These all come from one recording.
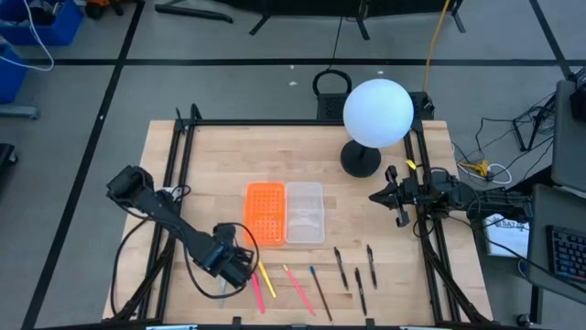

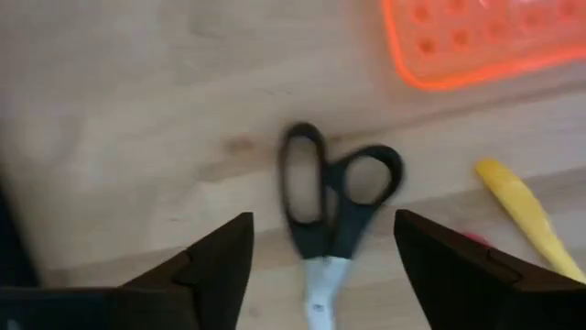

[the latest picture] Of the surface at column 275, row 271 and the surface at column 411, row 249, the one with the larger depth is the surface at column 275, row 271.
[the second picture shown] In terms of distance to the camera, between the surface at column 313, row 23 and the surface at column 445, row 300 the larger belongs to the surface at column 313, row 23.
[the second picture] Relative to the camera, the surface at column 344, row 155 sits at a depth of 176 millimeters.
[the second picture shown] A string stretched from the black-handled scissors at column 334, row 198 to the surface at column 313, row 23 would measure 99 millimeters.
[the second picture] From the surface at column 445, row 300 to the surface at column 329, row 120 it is 116 millimeters.
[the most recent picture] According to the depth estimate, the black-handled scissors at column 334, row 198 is 178 millimeters from the camera.
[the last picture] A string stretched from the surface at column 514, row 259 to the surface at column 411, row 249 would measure 30 millimeters.
